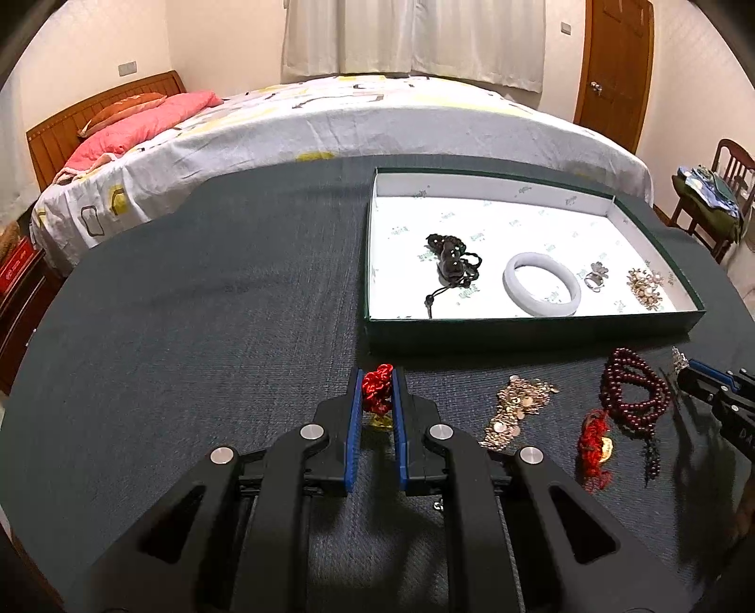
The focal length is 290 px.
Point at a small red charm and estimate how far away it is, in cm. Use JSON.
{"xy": [376, 384], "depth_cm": 11.3}
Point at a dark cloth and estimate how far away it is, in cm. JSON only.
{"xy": [211, 324], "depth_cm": 18.9}
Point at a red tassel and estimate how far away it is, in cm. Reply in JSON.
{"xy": [596, 477], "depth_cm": 10.7}
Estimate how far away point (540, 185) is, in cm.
28.7
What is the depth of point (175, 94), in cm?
123.8
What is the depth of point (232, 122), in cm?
48.5
